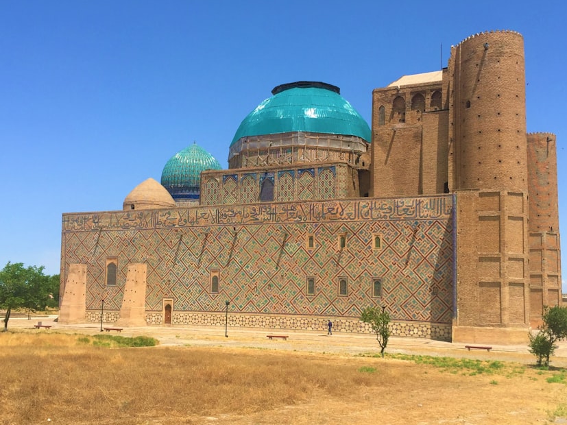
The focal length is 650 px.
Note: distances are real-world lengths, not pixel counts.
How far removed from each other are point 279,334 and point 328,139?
13406 mm

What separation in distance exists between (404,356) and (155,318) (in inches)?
668

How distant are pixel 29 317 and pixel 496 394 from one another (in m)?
34.5

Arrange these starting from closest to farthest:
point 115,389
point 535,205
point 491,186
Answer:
point 115,389 < point 491,186 < point 535,205

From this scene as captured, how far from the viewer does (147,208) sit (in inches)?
1452

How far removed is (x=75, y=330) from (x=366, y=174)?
1605cm

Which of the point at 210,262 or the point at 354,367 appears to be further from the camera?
the point at 210,262

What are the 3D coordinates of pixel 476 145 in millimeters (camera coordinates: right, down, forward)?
(7858, -2726, 26194)

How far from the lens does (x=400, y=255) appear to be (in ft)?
87.4

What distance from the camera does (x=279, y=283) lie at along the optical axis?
1169 inches

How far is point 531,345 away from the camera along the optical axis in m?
18.1

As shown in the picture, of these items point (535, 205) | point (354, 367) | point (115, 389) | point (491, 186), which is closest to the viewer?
point (115, 389)

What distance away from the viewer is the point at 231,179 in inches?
1399

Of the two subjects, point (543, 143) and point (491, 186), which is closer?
point (491, 186)

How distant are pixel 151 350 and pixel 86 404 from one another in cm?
941

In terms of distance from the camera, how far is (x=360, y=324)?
27331 millimetres

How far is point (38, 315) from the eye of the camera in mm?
46226

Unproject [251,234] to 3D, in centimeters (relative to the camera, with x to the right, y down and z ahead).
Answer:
(-153, 105, 3087)

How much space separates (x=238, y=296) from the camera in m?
30.8

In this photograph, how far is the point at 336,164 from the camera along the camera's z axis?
32.1 metres

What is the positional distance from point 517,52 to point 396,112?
727 cm

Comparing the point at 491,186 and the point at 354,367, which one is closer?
the point at 354,367

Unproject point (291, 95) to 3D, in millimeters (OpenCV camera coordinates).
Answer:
(455, -7036, 38827)
